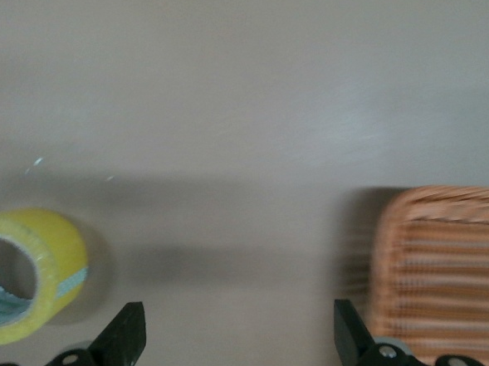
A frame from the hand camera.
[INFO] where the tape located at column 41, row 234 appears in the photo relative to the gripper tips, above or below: above
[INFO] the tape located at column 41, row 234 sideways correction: left: 16.7 cm
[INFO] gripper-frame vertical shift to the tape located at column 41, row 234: up: 1.2 cm
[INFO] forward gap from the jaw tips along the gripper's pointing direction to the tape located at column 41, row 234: 10.0 cm
